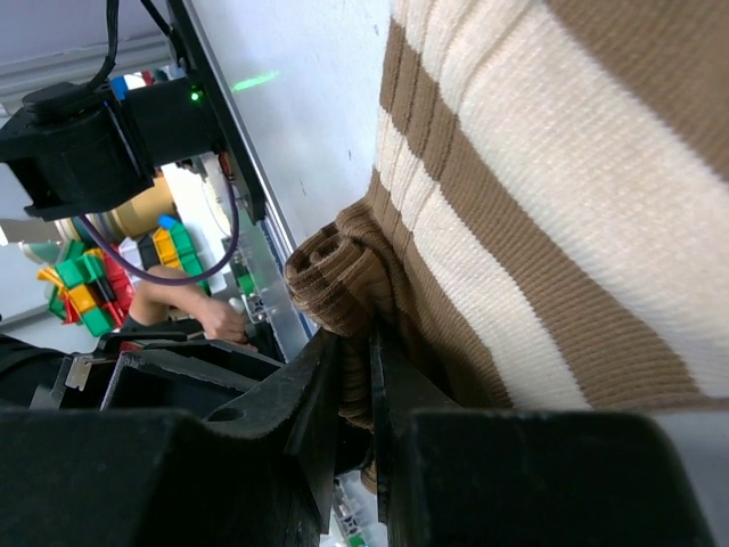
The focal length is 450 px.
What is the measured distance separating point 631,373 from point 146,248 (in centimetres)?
242.3

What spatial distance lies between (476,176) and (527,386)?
45 mm

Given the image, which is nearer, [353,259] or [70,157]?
[353,259]

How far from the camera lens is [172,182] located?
7.303 ft

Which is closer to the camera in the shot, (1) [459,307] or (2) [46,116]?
(1) [459,307]

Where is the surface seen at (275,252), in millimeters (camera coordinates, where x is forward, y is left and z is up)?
(395, 87, 17)

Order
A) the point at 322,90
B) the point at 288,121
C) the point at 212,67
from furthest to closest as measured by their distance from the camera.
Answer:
the point at 212,67
the point at 288,121
the point at 322,90

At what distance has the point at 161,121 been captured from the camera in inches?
13.65

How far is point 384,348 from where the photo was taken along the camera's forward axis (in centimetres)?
11.0

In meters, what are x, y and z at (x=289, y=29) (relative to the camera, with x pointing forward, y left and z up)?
(0.159, 0.030, 0.087)

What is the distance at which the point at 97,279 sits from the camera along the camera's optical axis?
204.8 centimetres

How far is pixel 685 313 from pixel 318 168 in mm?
161

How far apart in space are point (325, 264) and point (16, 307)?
2.68m

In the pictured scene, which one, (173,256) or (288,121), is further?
(173,256)

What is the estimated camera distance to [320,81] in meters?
0.15

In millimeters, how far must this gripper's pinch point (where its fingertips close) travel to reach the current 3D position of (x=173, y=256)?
2294

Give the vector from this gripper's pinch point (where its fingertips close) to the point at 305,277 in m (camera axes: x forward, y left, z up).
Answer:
(-0.023, 0.014, 0.017)

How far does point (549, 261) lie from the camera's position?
7.1cm

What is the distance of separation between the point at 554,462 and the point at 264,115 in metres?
0.25

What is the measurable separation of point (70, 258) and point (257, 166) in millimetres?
2182

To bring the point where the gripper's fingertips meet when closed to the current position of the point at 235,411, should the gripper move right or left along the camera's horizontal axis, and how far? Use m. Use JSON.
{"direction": "left", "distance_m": 0.017}

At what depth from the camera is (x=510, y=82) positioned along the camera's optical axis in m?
0.06

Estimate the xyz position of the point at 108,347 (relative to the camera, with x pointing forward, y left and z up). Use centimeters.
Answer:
(15.7, 9.4, -2.7)

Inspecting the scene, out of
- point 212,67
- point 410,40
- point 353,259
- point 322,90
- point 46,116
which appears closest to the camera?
point 410,40

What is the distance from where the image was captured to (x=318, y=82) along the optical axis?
15.4 centimetres

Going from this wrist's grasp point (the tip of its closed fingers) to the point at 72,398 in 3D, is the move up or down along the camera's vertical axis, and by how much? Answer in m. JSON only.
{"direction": "down", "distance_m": 0.023}

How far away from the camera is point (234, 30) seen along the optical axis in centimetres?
24.0
